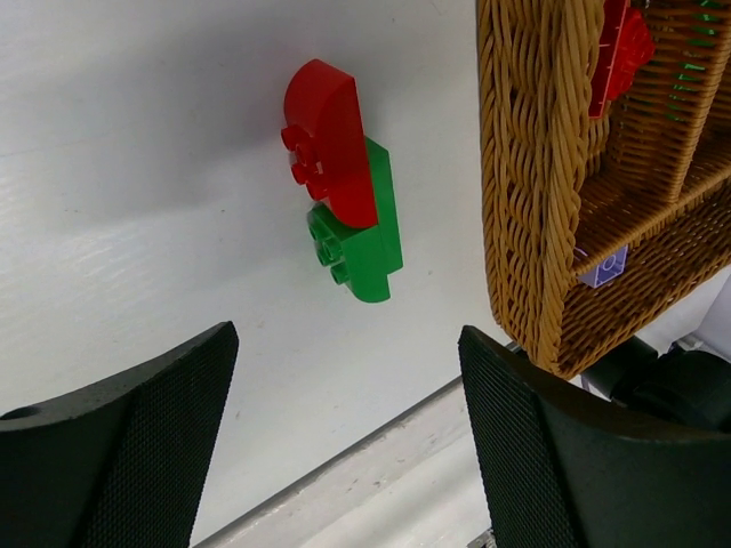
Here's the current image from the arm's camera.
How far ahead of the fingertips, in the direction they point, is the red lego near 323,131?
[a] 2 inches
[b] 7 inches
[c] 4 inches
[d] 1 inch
[a] 2 inches

